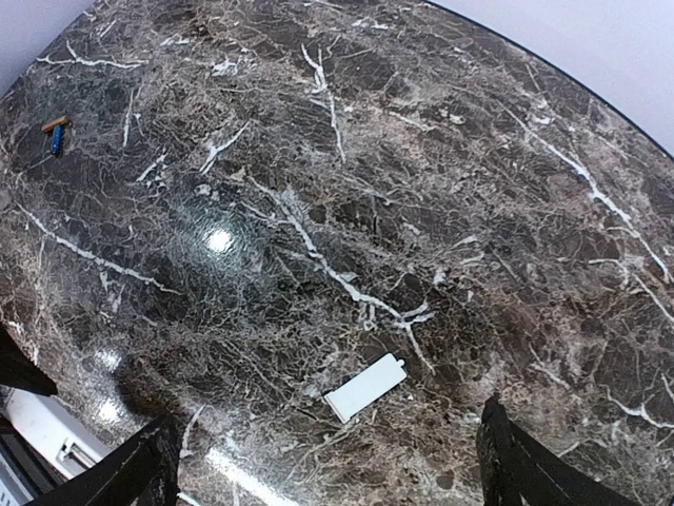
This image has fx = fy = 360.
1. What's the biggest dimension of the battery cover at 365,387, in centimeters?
6.7 cm
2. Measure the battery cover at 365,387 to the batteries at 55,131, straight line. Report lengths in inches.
18.3 in
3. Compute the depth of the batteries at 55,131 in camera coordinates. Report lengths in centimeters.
35.0 cm
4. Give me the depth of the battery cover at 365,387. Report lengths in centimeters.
26.5 cm
